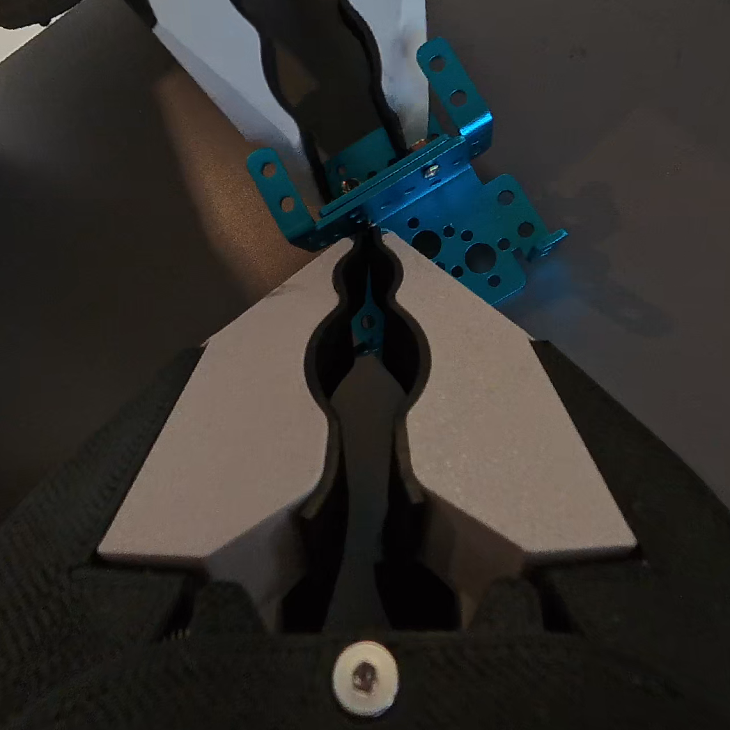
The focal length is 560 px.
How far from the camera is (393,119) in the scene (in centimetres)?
13.8

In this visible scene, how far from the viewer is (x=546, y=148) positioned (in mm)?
152

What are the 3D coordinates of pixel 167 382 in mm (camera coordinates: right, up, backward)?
(-31, -1, -90)

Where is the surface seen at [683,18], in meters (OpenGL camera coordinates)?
(0.091, 0.100, -0.144)

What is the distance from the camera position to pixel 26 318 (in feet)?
0.699

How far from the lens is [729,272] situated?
0.422 feet

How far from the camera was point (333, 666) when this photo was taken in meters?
0.056

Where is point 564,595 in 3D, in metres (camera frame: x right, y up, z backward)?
(0.022, -0.024, -0.064)

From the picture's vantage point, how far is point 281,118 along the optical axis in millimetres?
136

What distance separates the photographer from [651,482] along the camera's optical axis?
7.4cm

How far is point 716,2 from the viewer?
0.142 meters

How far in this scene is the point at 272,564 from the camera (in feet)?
0.241
